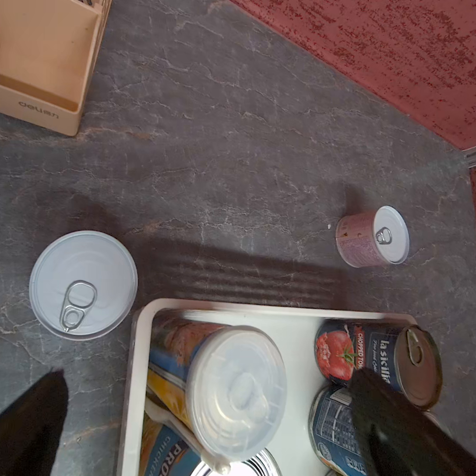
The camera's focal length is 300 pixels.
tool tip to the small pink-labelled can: 0.367m
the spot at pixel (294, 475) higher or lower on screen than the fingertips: Lower
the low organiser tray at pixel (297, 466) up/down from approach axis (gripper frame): 0.299m down
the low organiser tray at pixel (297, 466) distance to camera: 0.334m
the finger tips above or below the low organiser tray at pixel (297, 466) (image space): Above
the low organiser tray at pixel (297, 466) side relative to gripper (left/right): Right
